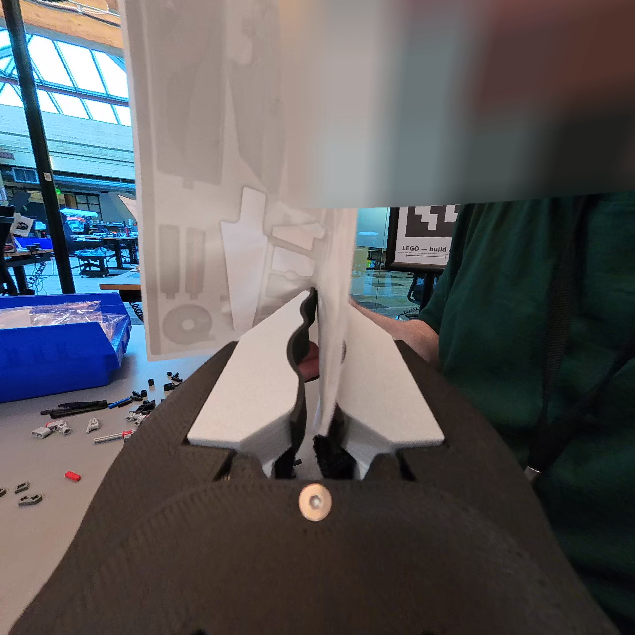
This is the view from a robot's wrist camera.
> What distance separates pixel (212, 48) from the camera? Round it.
The distance from the camera to pixel (212, 48) is 3 inches.
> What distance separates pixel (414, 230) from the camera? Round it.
The distance from the camera to pixel (414, 230) is 28 inches.
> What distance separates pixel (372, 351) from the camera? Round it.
The distance from the camera to pixel (372, 351) is 4 inches.
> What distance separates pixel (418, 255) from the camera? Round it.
The distance from the camera to pixel (418, 255) is 28 inches.
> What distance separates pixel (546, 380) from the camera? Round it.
The distance from the camera to pixel (546, 380) is 8 inches.
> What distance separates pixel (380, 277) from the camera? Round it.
The distance from the camera to pixel (380, 277) is 192 inches.
